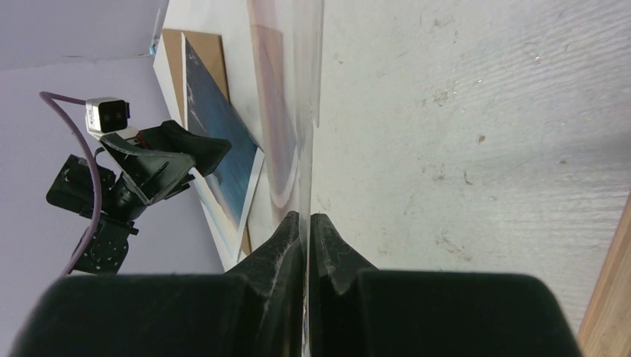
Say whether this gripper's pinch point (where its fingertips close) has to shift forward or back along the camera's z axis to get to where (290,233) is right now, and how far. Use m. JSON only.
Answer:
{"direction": "back", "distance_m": 0.038}

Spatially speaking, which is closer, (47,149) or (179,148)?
(179,148)

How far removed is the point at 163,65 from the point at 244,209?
0.43m

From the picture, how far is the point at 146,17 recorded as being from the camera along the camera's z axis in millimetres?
694

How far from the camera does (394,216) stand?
0.27 metres

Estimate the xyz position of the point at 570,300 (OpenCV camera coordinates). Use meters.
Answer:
(0.143, 0.068, 0.178)

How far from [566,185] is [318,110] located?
20.9 cm

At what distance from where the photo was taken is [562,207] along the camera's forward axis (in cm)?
16.8

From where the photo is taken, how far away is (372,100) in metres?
0.26

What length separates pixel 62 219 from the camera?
736 mm

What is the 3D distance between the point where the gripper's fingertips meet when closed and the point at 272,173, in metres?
0.30

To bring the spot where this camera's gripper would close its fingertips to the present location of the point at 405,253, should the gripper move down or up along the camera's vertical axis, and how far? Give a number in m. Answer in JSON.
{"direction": "down", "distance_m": 0.046}

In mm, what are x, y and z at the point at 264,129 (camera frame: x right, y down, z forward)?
(-64, -64, 426)

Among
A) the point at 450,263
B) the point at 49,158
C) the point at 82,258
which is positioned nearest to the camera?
the point at 450,263

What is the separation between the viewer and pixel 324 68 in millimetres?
290

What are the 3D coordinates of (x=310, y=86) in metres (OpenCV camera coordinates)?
(-0.002, -0.090, 0.317)

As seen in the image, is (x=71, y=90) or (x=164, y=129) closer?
(x=164, y=129)

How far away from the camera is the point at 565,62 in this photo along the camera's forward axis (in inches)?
5.88

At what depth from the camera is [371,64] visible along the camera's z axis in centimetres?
24.5

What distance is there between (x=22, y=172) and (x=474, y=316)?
3.099 ft

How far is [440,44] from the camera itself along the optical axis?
197 mm

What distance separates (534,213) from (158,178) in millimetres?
381

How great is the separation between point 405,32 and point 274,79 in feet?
0.61

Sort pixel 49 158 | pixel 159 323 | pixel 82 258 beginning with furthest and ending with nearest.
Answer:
1. pixel 49 158
2. pixel 82 258
3. pixel 159 323

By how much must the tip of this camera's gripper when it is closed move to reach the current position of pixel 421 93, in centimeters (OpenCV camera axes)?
(7.6, -7.5, 6.8)

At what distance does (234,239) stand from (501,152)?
59.3 cm
